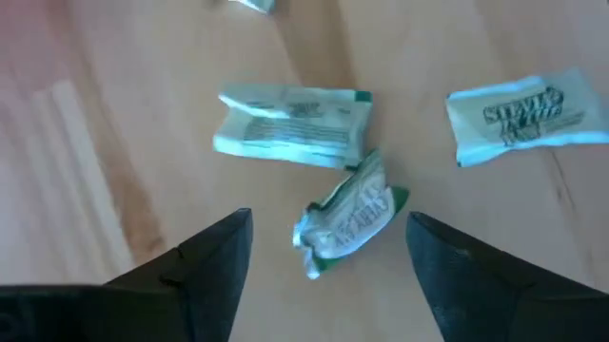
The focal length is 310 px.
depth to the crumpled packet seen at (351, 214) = 11.9 cm
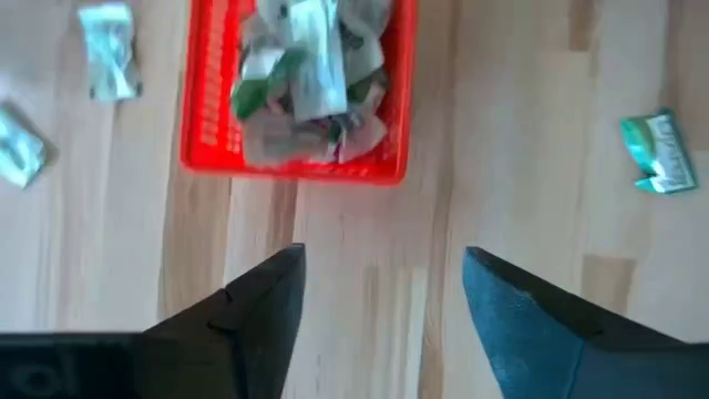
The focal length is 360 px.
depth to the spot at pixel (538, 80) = 22.3 cm
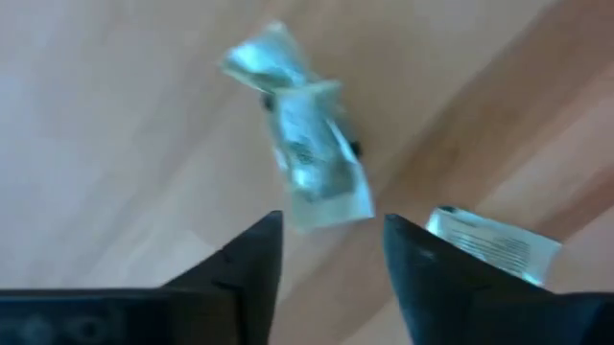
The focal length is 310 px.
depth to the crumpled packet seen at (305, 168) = 12.7 cm
